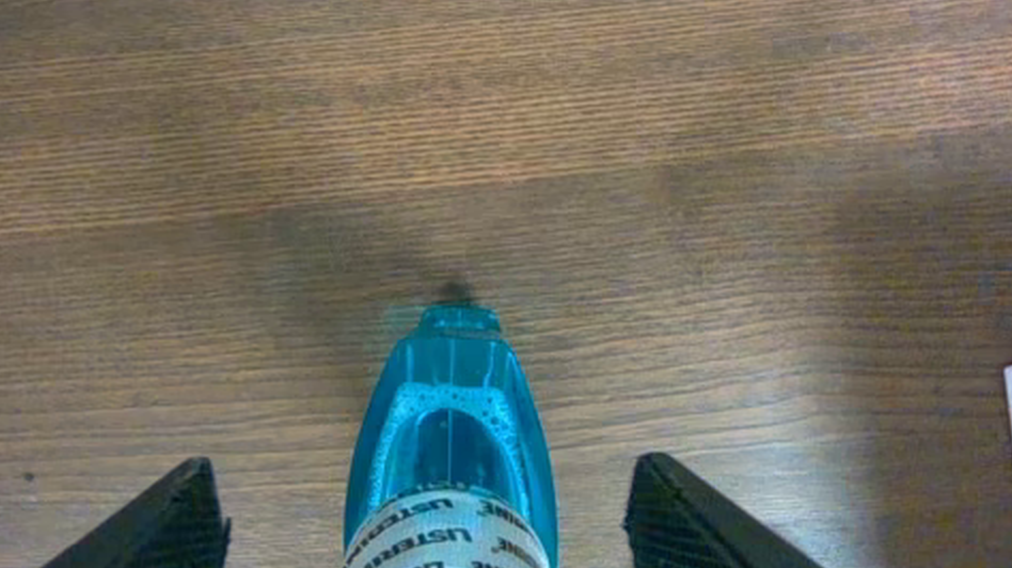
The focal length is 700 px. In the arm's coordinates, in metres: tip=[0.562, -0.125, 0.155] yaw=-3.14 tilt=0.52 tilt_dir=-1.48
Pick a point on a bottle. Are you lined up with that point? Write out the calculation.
Bottle: at (449, 481)
Where the gripper would land: (426, 492)
Error right in the image ≈ 0.003 m
Error up in the image ≈ -0.002 m
Image right, in the arm's axes = (cos(yaw), sin(yaw)) = (cos(-3.14), sin(-3.14)) = (-1.000, -0.002)
Image up, in the arm's axes = (-sin(yaw), cos(yaw)) = (0.002, -1.000)
Move = error right × image right + error up × image up = 0.003 × (-1.000, -0.002) + (-0.002) × (0.002, -1.000) = (-0.003, 0.002) m
Goal = tip + move = (0.562, -0.125) + (-0.003, 0.002) = (0.559, -0.123) m
Length of the move = √((-0.003)² + 0.002²) = 0.004 m
Lined up (within 0.02 m)? 0.004 < 0.02, so yes
